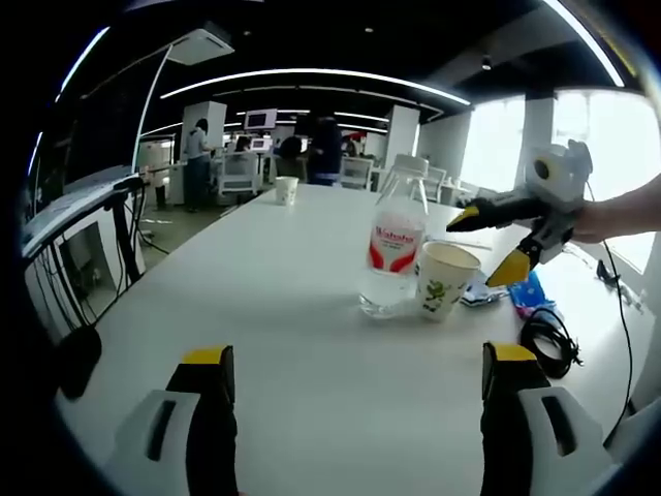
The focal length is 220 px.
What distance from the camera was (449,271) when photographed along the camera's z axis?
214 mm

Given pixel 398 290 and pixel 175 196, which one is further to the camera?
pixel 175 196

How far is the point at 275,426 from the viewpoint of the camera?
115 mm

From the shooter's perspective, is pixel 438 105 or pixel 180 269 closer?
pixel 180 269

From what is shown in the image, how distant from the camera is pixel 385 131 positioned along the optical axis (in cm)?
500.4

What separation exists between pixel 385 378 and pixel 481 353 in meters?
0.12

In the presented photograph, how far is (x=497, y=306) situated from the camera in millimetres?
287

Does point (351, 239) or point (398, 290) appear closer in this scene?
point (398, 290)

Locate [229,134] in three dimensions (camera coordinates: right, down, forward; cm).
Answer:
(-308.7, -306.8, 435.3)

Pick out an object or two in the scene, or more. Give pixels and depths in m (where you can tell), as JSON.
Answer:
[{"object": "white table", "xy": [279, 300], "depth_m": 0.248}, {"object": "black cable", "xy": [547, 339]}, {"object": "water bottle", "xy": [395, 250]}]

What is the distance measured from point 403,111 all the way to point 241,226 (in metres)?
5.69

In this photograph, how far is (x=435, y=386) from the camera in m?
0.16

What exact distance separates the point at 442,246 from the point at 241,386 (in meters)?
0.27

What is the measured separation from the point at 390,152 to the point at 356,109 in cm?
154.5

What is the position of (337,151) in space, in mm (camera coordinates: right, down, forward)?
(-131, -1028, 2004)

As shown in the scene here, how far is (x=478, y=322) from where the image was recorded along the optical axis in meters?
0.25

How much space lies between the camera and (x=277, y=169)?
2.19 m

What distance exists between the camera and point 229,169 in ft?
7.63
